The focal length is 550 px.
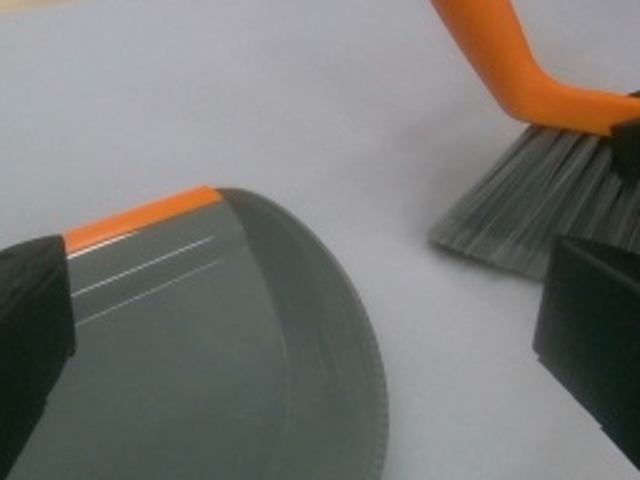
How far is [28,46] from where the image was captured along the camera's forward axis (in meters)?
0.29

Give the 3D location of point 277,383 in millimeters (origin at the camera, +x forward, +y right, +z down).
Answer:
(181, -15, 47)

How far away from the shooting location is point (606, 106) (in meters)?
0.22

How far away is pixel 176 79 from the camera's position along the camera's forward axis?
29.8cm

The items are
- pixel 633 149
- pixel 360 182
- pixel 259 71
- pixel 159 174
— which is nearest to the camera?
pixel 633 149

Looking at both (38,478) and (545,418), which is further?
(545,418)

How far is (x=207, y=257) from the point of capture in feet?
0.68

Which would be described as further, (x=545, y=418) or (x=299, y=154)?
(x=299, y=154)

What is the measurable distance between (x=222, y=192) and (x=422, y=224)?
3.60 inches

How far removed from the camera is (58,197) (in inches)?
8.57

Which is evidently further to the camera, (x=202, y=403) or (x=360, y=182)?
(x=360, y=182)

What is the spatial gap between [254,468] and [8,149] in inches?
7.03

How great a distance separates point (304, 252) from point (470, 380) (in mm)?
73

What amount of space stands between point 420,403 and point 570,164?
0.380ft

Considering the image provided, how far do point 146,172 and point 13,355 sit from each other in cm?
17.8

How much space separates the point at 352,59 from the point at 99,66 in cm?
15.8

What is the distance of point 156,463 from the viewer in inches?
6.03

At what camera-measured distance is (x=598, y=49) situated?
43.5 centimetres

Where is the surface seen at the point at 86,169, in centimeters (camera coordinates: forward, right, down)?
(23.2, -10.5, -3.2)

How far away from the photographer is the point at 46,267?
0.269 feet

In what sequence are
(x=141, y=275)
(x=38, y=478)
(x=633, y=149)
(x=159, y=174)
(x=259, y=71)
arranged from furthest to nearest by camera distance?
1. (x=259, y=71)
2. (x=159, y=174)
3. (x=633, y=149)
4. (x=141, y=275)
5. (x=38, y=478)

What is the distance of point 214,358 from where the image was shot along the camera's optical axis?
0.18m

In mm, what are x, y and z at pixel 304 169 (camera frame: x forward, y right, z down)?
(263, -8, -34)
